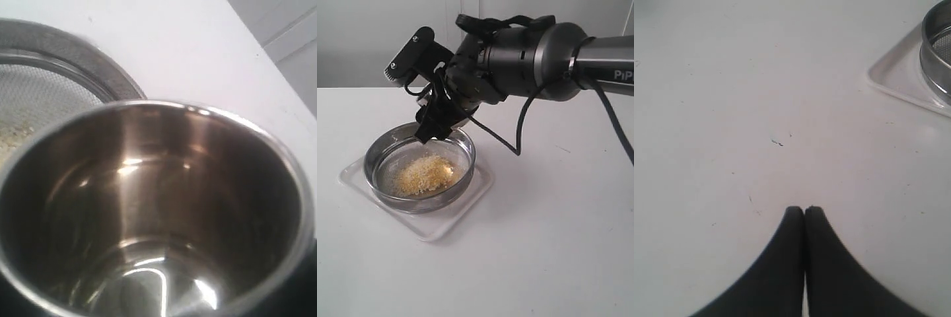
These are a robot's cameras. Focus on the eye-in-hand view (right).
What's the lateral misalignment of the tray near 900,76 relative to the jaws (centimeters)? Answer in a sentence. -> Seen from the wrist camera, the tray near 900,76 is offset from the fingertips by 11.8cm to the right.
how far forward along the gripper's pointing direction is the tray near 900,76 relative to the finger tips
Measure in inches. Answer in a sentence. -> Projected onto the approach axis, the distance from the fingertips to the tray near 900,76 comes to 11.4in.
